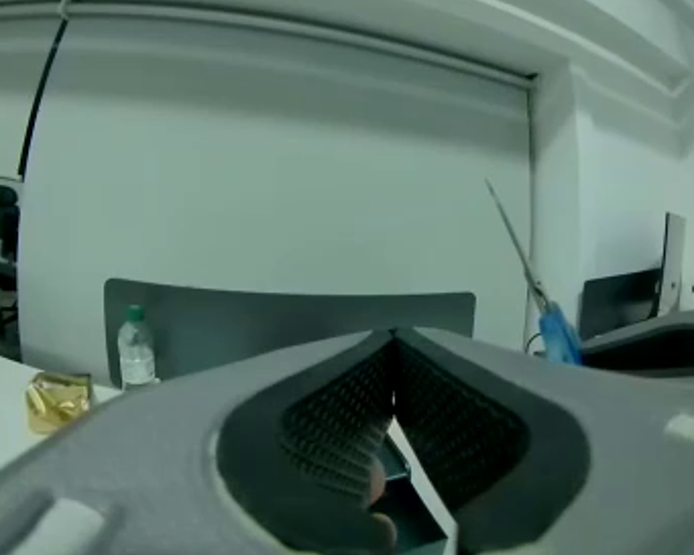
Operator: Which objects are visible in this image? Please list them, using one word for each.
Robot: Bottle, packet, scissors, gripper, panel, wall, table
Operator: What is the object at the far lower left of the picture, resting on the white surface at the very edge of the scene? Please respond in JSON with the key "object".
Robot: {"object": "shiny gold packet"}
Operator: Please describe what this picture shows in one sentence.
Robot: The picture shows a wide-angle view past a gripper with dark textured fingers, with a bottle and a shiny gold packet on a white surface to the left, a blue-handled pointed tool to the right, and a pale wall behind a dark panel.
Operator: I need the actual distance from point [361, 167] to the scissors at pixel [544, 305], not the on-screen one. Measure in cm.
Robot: Just about 83.1 centimetres.
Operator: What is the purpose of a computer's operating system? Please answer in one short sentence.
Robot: An operating system manages a computer's hardware and allows other programs to run.
